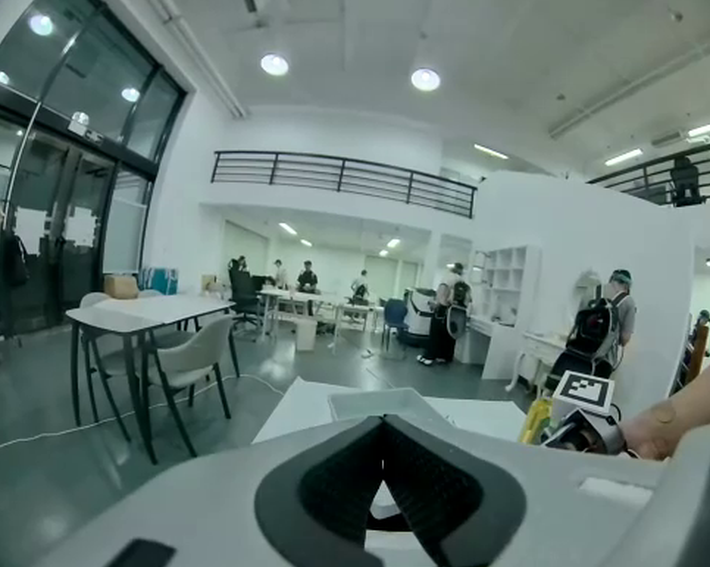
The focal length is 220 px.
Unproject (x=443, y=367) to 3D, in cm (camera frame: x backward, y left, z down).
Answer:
(-288.2, -124.9, 120.9)

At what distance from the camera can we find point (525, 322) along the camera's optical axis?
2.463 meters

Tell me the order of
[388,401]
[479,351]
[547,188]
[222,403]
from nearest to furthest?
[388,401]
[222,403]
[547,188]
[479,351]

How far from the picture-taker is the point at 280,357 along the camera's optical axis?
8.538 feet

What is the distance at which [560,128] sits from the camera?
3.705 meters

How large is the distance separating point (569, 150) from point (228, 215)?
9.366 m

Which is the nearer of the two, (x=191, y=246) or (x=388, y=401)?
(x=388, y=401)

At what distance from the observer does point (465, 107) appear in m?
4.125

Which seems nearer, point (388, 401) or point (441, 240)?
point (388, 401)

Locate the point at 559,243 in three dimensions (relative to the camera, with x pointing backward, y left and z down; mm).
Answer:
(-2104, -2502, -569)

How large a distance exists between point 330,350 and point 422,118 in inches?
207.63

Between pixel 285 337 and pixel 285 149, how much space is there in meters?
4.073

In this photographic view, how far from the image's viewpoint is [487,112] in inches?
160.75

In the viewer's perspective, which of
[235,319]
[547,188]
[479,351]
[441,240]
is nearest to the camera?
[547,188]

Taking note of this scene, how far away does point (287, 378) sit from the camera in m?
2.122

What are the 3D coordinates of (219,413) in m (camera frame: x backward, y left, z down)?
(-1.377, 1.020, 0.922)

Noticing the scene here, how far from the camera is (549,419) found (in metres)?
0.290

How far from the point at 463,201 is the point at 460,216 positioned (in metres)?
0.531

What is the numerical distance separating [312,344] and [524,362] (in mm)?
2909

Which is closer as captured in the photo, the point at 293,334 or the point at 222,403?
the point at 222,403

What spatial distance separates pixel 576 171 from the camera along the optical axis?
420.2cm

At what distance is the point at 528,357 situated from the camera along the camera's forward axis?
2292 mm

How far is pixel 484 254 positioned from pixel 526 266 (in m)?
1.006
